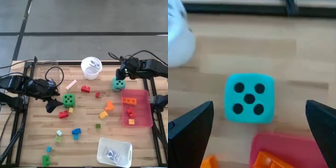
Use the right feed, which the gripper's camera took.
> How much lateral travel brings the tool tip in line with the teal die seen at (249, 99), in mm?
10 mm to the left
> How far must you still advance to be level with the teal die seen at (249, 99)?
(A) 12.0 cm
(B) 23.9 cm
A
